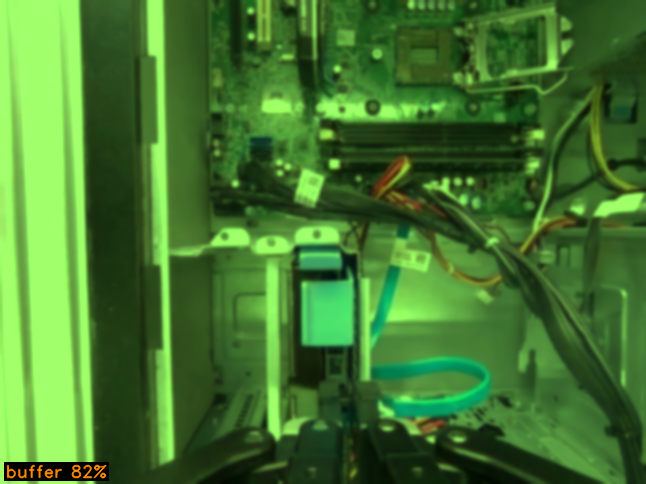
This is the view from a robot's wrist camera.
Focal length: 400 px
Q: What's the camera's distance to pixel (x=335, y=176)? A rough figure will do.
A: Approx. 0.30 meters.
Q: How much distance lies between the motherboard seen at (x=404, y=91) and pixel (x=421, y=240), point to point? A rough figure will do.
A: Approx. 0.11 meters.
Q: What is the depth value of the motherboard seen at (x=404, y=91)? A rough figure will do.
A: Approx. 0.30 meters.
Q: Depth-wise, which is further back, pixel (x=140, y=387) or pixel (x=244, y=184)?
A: Pixel (x=244, y=184).
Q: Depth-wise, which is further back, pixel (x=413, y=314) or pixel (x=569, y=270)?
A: Pixel (x=413, y=314).
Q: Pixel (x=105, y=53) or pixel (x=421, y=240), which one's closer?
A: Pixel (x=105, y=53).
